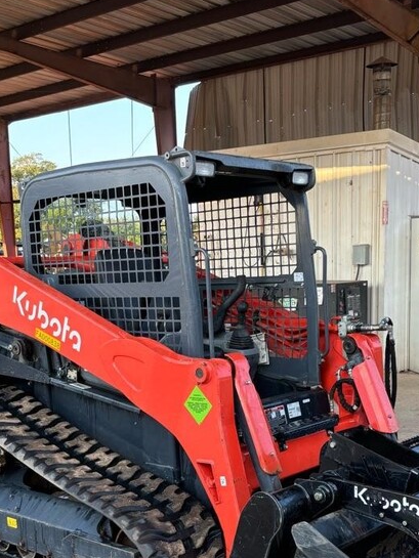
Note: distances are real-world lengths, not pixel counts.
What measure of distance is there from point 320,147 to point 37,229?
628 centimetres

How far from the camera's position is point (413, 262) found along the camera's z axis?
9960 mm

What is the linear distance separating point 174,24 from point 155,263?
1097 cm

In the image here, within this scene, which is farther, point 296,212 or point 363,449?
point 296,212

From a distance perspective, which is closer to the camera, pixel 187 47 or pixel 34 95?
pixel 187 47

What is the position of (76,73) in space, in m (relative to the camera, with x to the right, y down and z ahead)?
(-2.51, -3.86, 14.96)

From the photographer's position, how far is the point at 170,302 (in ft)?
11.8

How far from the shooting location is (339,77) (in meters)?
14.6

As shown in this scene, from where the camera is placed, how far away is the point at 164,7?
43.0 ft

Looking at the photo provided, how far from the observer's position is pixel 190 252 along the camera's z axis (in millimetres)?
3397

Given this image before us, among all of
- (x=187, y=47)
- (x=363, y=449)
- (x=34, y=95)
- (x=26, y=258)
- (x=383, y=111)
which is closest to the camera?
(x=363, y=449)

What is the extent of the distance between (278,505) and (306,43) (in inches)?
521

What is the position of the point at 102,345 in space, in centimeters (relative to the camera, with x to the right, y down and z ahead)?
(-51, 32, 359)

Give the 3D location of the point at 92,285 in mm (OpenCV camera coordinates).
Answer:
(-606, 37, 3967)

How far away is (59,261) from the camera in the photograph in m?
4.17

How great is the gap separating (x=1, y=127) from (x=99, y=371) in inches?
713

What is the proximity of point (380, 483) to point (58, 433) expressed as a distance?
72.7 inches

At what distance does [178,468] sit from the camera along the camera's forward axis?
3.53m

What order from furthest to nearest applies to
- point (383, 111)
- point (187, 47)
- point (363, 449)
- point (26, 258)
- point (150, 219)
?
point (187, 47) → point (383, 111) → point (26, 258) → point (150, 219) → point (363, 449)

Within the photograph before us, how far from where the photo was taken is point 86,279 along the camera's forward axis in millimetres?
4062

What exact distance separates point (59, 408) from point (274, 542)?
191 cm

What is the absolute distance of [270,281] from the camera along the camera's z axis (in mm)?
4293

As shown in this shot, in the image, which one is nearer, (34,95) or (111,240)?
(111,240)
